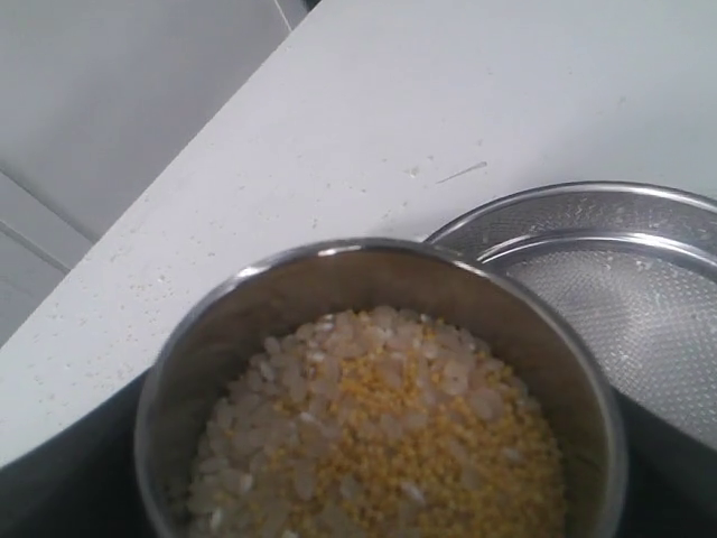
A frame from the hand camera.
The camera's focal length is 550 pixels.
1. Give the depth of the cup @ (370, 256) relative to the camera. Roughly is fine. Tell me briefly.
About 4 inches from the camera.
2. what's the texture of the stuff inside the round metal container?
grainy, small loose pieces
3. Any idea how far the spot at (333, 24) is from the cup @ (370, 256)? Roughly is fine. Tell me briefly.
Approximately 20 inches.
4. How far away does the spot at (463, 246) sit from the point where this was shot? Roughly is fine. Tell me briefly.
About 12 inches from the camera.
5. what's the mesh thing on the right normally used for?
straining or sifting food
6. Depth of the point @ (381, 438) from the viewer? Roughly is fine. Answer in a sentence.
I'd say 3 inches.
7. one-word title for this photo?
Cooking
